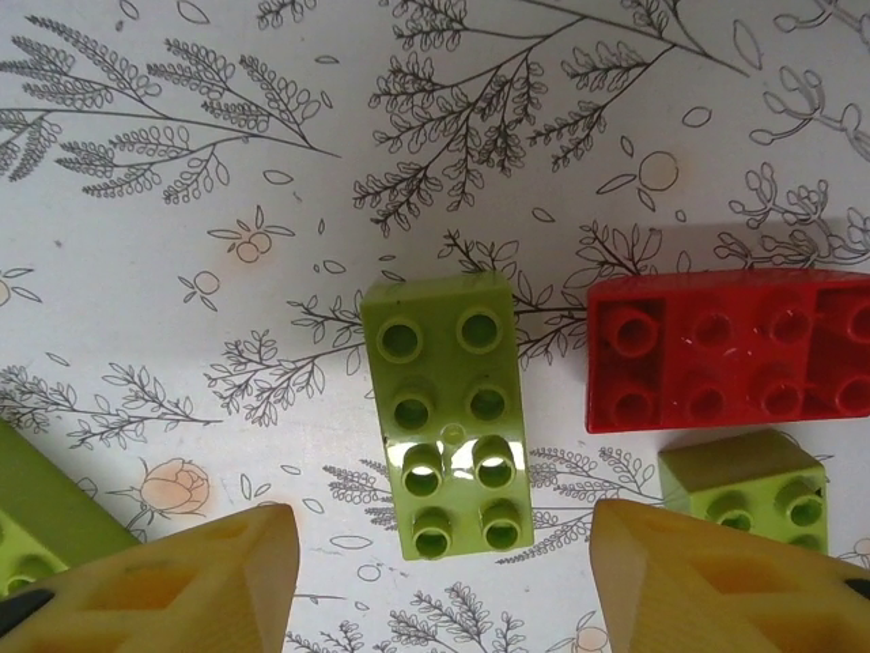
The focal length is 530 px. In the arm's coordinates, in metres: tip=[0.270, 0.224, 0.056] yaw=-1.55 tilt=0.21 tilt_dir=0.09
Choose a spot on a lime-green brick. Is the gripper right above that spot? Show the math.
Lime-green brick: at (447, 415)
Where the gripper would land: (445, 462)
Gap right in the picture: about 0.000 m
Gap up in the picture: about 0.011 m
Picture right, in the arm's axes = (cos(yaw), sin(yaw)) = (cos(-1.55), sin(-1.55)) = (0.021, -1.000)
Picture up, in the arm's axes = (-sin(yaw), cos(yaw)) = (1.000, 0.021)
Move = gap right * picture right + gap up * picture up = 0.000 * (0.021, -1.000) + 0.011 * (1.000, 0.021) = (0.011, 0.000) m
Goal = tip + move = (0.270, 0.224) + (0.011, 0.000) = (0.281, 0.224) m
Distance to move = sqrt(0.011^2 + 0.000^2) = 0.011 m
Lined up (within 0.02 m)? 0.011 < 0.02, so yes
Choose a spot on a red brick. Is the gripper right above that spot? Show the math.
Red brick: at (727, 351)
Where the gripper would land: (445, 462)
Gap right in the picture: about 0.060 m
Gap up in the picture: about 0.025 m
Picture right, in the arm's axes = (cos(yaw), sin(yaw)) = (cos(-1.55), sin(-1.55)) = (0.021, -1.000)
Picture up, in the arm's axes = (-sin(yaw), cos(yaw)) = (1.000, 0.021)
Move = gap right * picture right + gap up * picture up = 0.060 * (0.021, -1.000) + 0.025 * (1.000, 0.021) = (0.026, -0.059) m
Goal = tip + move = (0.270, 0.224) + (0.026, -0.059) = (0.296, 0.165) m
Distance to move = sqrt(0.026^2 + (-0.059)^2) = 0.064 m
Lined up (within 0.02 m)? 0.064 >= 0.02, so no
